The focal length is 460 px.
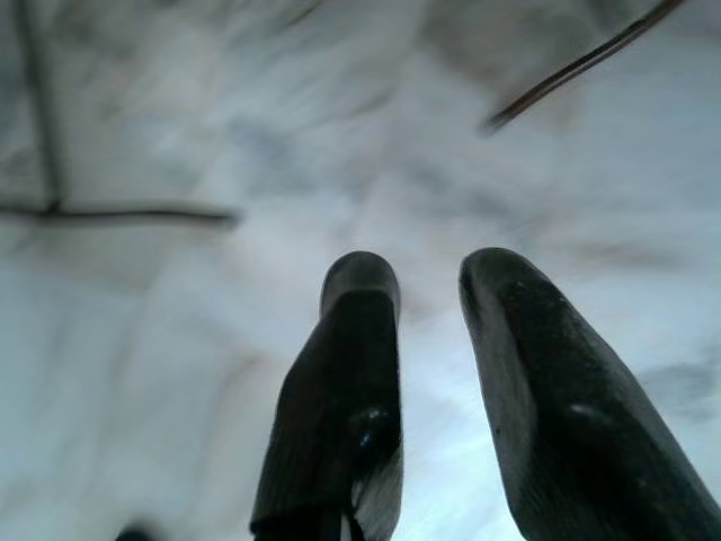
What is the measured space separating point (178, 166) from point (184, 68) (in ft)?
0.598

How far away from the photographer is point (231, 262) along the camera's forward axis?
0.889 metres

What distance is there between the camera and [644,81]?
834 mm

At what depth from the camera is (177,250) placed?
0.902m

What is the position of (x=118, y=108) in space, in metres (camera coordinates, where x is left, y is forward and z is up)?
(0.461, 0.877, 0.306)

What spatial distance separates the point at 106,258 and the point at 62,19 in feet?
1.496

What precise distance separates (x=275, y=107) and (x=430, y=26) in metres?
0.326

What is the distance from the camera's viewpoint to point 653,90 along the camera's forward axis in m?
0.835

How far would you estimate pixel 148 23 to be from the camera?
84.7 centimetres

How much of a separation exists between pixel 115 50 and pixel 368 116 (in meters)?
0.493

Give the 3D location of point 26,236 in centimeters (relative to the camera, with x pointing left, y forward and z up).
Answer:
(64.5, 88.7, 6.2)

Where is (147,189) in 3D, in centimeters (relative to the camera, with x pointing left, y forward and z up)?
(41.4, 89.3, 15.2)

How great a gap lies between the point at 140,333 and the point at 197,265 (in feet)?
0.599

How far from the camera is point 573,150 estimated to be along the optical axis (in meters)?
0.846

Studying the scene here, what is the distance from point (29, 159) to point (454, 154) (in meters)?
0.817

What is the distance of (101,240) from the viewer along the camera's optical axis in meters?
0.910

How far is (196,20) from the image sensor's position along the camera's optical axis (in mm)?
844

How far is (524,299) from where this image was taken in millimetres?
71
